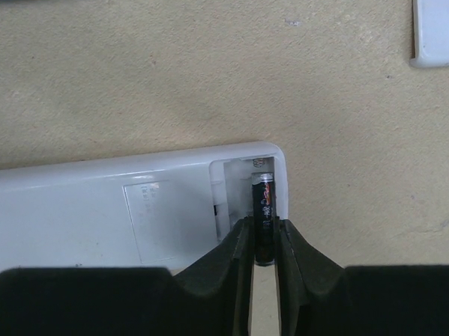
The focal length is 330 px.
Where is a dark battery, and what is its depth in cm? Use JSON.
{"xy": [264, 195], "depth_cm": 14.0}
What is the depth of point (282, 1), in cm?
13.5
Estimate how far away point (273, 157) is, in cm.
14.4
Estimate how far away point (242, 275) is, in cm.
8.8
